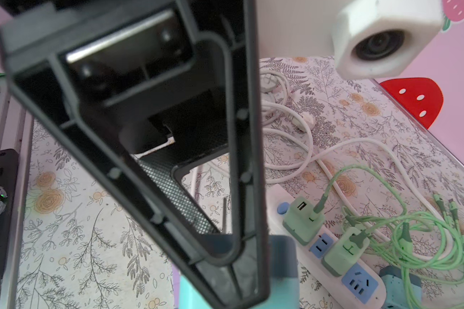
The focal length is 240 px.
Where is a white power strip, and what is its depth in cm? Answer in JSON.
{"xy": [356, 308], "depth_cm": 27.8}
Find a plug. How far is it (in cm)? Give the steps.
Location: (303, 223)
Edges: (289, 207), (316, 233)
Size in the image = sqrt((316 - 289)**2 + (233 - 207)**2) = 37 px
Actual size ~ 4.2 cm
Distance = focal length * actual size / size in the image = 240 * 4.2 / 37 = 27.2 cm
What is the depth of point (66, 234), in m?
0.328
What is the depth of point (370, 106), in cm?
52.5
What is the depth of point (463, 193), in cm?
41.2
